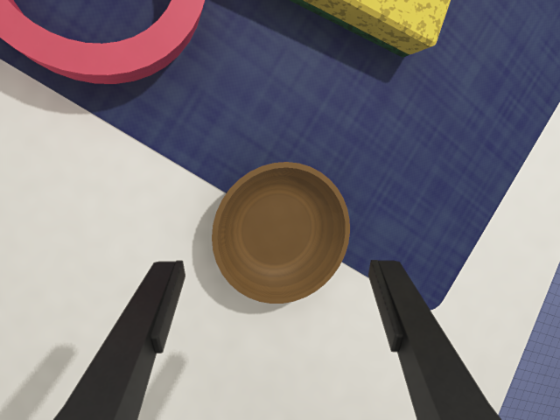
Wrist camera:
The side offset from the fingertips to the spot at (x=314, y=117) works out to 2.2 centimetres right.
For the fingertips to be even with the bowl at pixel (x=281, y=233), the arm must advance 9.2 centimetres.
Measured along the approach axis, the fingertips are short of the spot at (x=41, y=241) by 6.5 centimetres.
